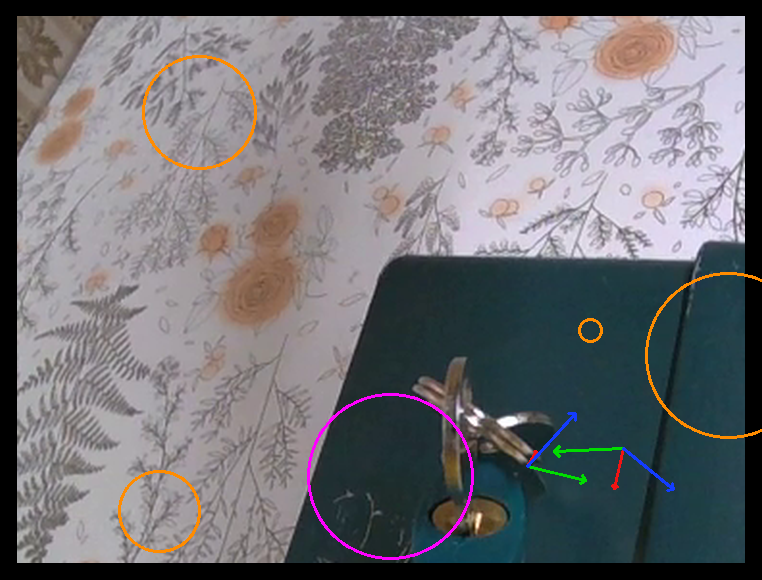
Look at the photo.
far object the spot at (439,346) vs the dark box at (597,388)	The spot at (439,346)
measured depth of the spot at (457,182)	14.8 inches
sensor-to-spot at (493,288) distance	6.3 inches
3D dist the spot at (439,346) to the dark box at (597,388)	1.4 inches
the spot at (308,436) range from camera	12.8 inches
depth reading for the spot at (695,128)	13.1 inches
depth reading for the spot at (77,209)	20.1 inches
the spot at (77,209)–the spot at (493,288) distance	16.4 inches
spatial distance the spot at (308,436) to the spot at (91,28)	21.3 inches
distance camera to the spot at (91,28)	28.2 inches
